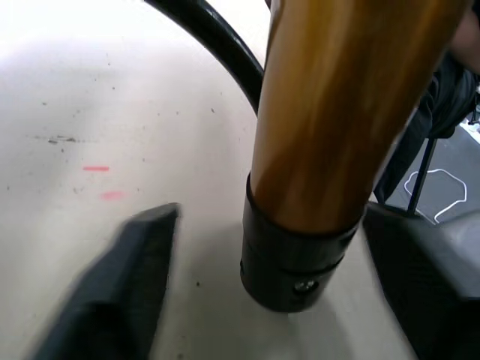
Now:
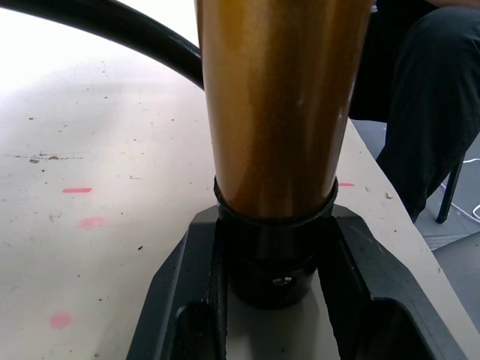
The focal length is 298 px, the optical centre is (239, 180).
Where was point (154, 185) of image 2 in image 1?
[164, 168]
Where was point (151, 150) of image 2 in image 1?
[159, 138]
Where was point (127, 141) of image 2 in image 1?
[137, 129]
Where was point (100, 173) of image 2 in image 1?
[115, 155]
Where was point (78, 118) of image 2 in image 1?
[89, 105]
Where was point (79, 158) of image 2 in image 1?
[95, 141]
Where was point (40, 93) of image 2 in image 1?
[50, 80]
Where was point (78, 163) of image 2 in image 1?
[94, 146]
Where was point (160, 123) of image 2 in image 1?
[165, 115]
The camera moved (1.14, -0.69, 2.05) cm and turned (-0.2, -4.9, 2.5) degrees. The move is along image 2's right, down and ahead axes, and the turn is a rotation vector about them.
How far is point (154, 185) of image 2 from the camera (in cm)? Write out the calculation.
Same point in image 1: (164, 168)
Lens distortion: small
Without the rotation = (164, 168) rotated by (0.2, 4.9, -2.5) degrees = (190, 170)
Disparity in x = 190 - 154 = 36 px
Pixels from centre = 190 - 239 = -49 px
Depth = (focal length * move right - pixels from centre * move ahead) / disparity = (298 * 1.14 - (-49) * 2.05) / 36 = (339.72 - (-100.45)) / 36 = 440.17 / 36 = 12.2 cm
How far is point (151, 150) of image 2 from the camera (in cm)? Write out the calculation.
Same point in image 1: (159, 138)
Lens distortion: small
Without the rotation = (159, 138) rotated by (0.2, 4.9, -2.5) degrees = (184, 141)
Disparity in x = 184 - 151 = 33 px
Pixels from centre = 184 - 239 = -55 px
Depth = (focal length * move right - pixels from centre * move ahead) / disparity = (298 * 1.14 - (-55) * 2.05) / 33 = (339.72 - (-112.75)) / 33 = 452.47 / 33 = 13.7 cm
